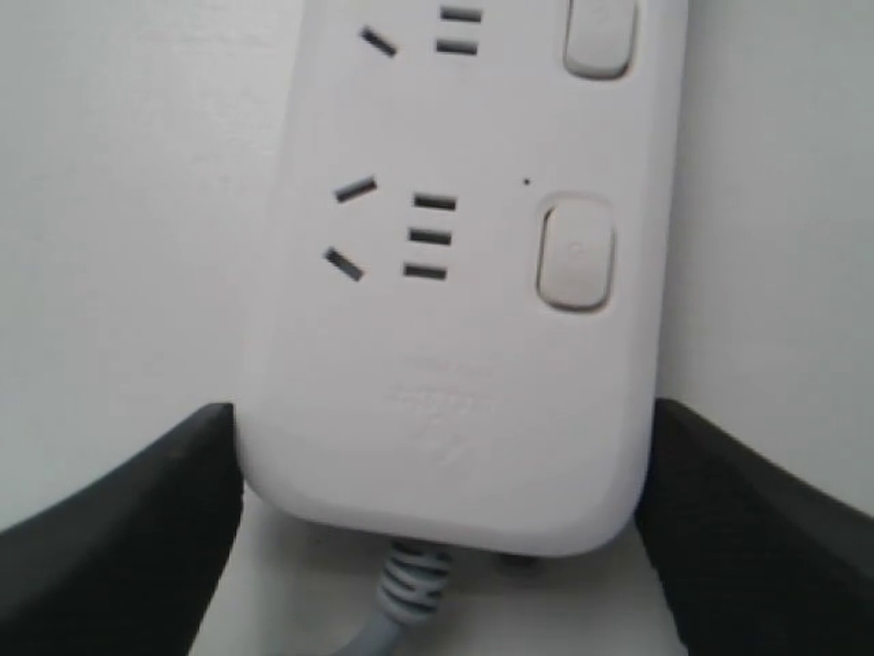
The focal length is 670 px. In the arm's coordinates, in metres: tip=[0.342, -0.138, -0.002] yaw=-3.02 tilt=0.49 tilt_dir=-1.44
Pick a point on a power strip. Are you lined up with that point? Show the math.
Power strip: pixel (454, 347)
Going straight down, the gripper lands at: (443, 476)
Error right in the picture ≈ 0.002 m
Error up in the picture ≈ 0.022 m
Picture right, in the arm's axes = (cos(yaw), sin(yaw)) = (cos(-3.02), sin(-3.02)) = (-0.993, -0.121)
Picture up, in the arm's axes = (-sin(yaw), cos(yaw)) = (0.121, -0.993)
Move = error right × picture right + error up × picture up = 0.002 × (-0.993, -0.121) + 0.022 × (0.121, -0.993) = (0.001, -0.022) m
Goal = tip + move = (0.342, -0.138) + (0.001, -0.022) = (0.343, -0.160) m
Length of the move = √(0.001² + (-0.022)²) = 0.022 m
Lined up (within 0.02 m)? 0.022 ≥ 0.02, so no
